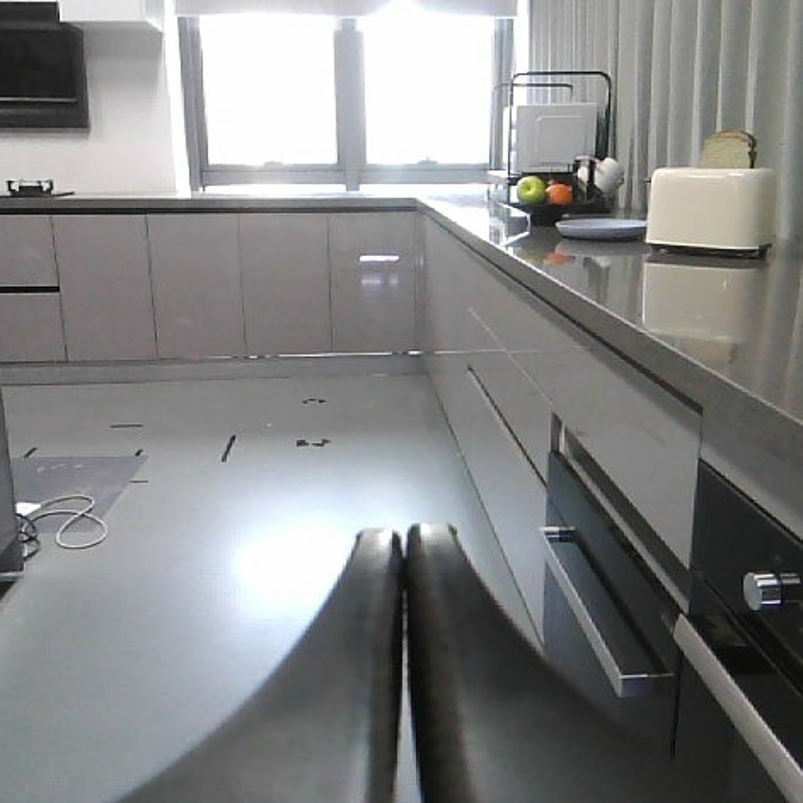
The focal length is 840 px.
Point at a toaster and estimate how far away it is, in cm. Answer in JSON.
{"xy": [703, 208], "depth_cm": 159.1}
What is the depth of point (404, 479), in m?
2.733
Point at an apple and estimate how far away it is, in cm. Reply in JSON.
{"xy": [529, 188], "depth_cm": 231.3}
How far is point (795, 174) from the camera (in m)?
1.806
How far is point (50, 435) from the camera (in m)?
3.241
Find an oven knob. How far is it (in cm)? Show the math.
Position in the image: (768, 589)
Endpoints: (744, 591), (795, 591)
Size in the image = 795 − 744 = 51 px
Physical size ≈ 4.1 cm
Depth = focal length × physical size ÷ size in the image = 840 × 4.1 ÷ 51 = 67.5 cm
